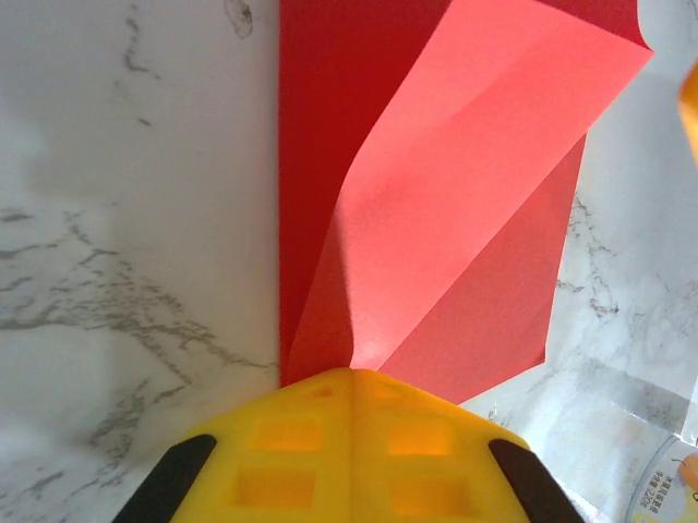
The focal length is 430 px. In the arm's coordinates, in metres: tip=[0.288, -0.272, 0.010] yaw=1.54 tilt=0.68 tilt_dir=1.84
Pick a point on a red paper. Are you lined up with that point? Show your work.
Red paper: at (432, 114)
Spot straight below the gripper: (351, 392)
Gap right in the picture ≈ 0.008 m
Gap up in the picture ≈ 0.059 m
Picture right, in the arm's axes = (cos(yaw), sin(yaw)) = (cos(1.54), sin(1.54)) = (0.031, 1.000)
Picture up, in the arm's axes = (-sin(yaw), cos(yaw)) = (-1.000, 0.031)
Move = gap right × picture right + gap up × picture up = 0.008 × (0.031, 1.000) + 0.059 × (-1.000, 0.031) = (-0.059, 0.010) m
Goal = tip + move = (0.288, -0.272) + (-0.059, 0.010) = (0.229, -0.262) m
Length of the move = √((-0.059)² + 0.010²) = 0.060 m
Lined up (within 0.02 m)? 0.060 ≥ 0.02, so no
